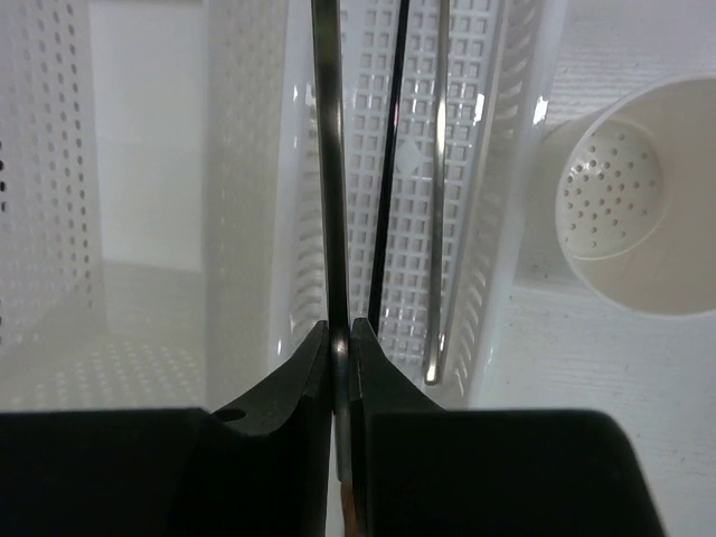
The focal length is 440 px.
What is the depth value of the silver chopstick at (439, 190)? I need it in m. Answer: 0.219 m
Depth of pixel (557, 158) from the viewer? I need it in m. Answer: 0.153 m
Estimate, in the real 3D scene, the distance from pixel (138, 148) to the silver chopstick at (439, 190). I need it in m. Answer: 0.164 m
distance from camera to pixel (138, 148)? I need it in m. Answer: 0.240 m
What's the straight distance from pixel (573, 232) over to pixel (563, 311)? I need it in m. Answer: 0.042 m
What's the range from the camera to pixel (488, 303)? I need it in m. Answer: 0.194 m
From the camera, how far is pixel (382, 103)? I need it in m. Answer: 0.214 m
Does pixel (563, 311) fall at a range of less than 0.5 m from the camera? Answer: Yes
